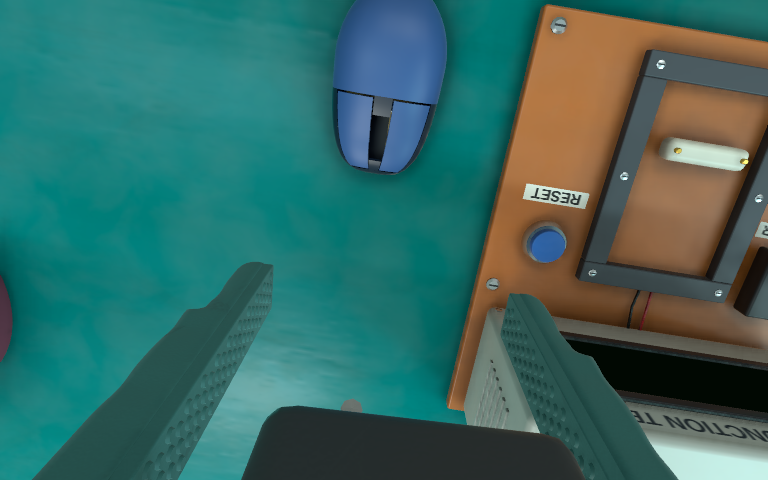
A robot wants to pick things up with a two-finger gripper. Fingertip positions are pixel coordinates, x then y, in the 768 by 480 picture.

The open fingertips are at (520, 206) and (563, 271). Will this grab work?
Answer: Yes

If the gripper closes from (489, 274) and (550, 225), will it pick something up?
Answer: No

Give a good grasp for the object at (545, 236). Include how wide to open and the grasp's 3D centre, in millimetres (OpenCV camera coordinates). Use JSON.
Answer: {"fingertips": [[511, 264], [574, 214]], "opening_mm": 50, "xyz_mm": [101, 0, 306]}

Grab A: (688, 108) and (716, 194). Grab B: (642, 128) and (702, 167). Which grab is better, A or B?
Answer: A

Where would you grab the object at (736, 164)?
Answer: [[686, 181], [709, 122]]

